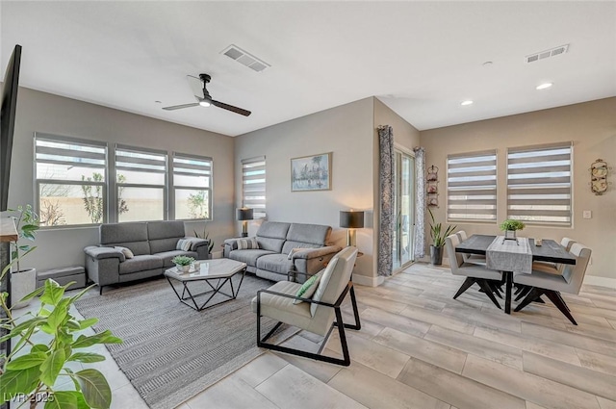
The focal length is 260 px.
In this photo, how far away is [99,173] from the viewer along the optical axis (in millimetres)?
4695

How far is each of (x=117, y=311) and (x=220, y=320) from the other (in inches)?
55.8

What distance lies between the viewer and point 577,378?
6.81ft

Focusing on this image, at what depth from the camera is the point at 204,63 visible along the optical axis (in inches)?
127

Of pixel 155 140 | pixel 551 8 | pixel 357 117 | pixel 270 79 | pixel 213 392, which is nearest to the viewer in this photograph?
pixel 213 392

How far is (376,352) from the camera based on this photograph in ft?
7.88

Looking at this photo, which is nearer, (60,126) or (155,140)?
(60,126)

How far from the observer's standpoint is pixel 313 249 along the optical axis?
161 inches

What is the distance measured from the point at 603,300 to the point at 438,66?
3.95 metres

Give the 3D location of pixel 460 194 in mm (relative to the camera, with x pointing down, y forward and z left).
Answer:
(-206, 5590, -3261)

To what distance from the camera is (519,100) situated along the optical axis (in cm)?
430

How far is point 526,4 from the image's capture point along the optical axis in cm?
228

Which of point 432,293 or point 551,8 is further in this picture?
point 432,293

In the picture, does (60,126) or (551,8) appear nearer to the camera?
(551,8)

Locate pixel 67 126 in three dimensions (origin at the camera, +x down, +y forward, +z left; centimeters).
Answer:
(-129, 432, 397)

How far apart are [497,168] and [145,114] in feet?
22.9

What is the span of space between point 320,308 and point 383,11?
2.70m

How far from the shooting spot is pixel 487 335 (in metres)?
2.72

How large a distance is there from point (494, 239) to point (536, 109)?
2604 millimetres

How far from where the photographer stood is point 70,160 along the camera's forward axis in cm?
438

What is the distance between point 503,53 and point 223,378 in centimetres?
435

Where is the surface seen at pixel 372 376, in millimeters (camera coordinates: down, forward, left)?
(1372, 2082, -510)

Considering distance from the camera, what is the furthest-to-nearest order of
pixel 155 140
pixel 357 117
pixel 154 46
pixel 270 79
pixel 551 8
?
pixel 155 140 → pixel 357 117 → pixel 270 79 → pixel 154 46 → pixel 551 8
